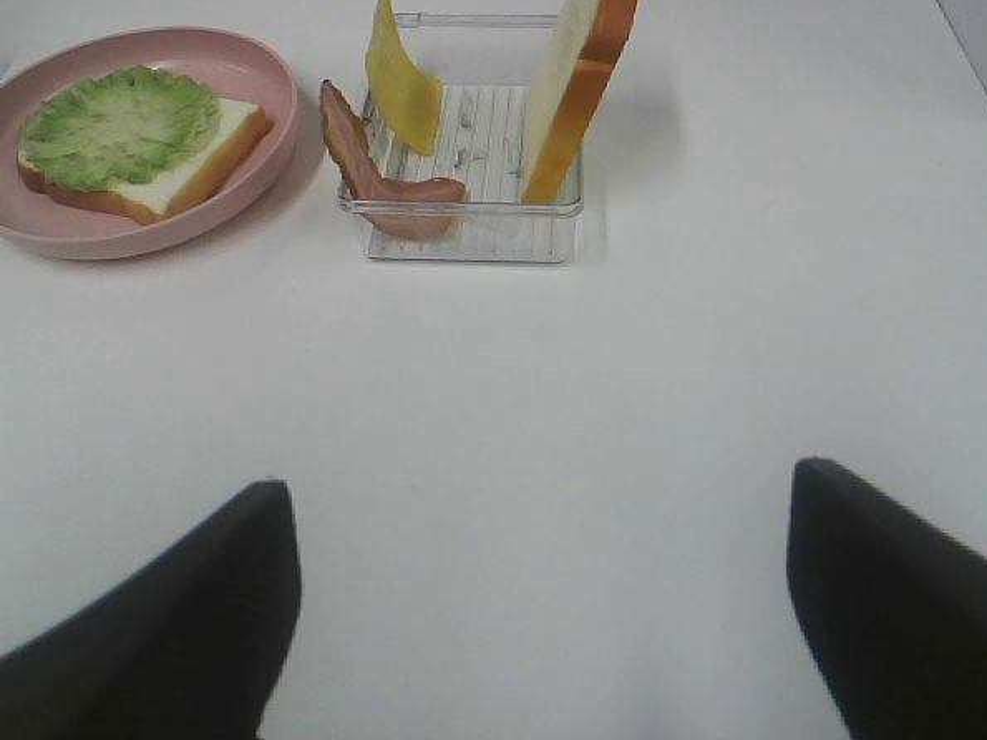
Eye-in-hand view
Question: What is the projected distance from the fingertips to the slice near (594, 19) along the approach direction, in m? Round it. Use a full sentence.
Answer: For the fingertips to be even with the slice near (594, 19), the arm must advance 0.34 m.

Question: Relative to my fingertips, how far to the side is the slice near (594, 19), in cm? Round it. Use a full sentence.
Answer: The sideways correction needed to align the end effector with the slice near (594, 19) is 4 cm right.

